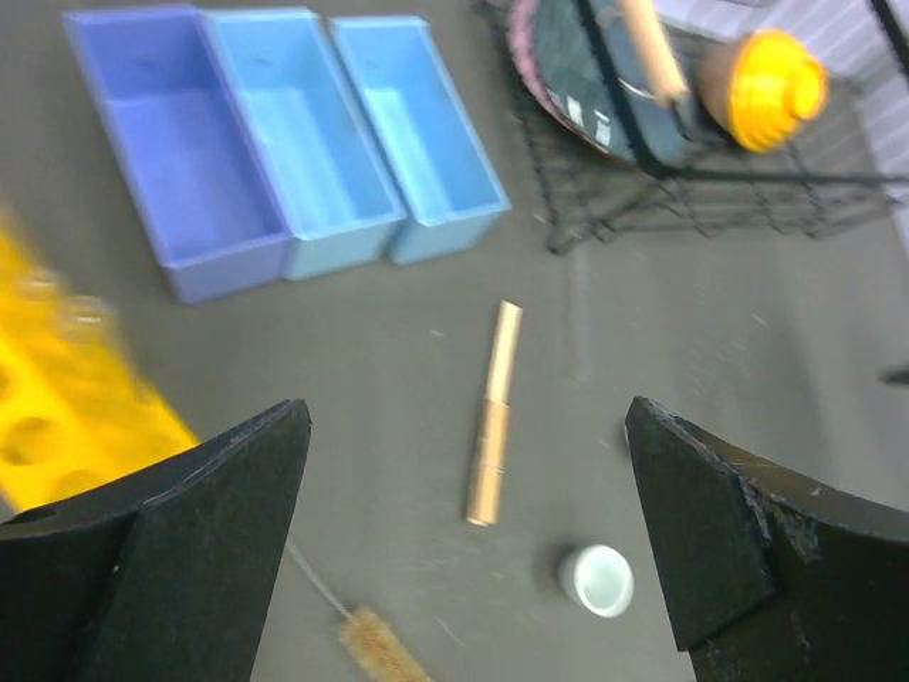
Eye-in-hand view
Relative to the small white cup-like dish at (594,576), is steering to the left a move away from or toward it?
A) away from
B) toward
A
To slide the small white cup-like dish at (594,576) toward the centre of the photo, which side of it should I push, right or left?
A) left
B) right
B
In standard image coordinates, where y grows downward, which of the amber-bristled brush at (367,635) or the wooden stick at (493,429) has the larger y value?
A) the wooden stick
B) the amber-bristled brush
B
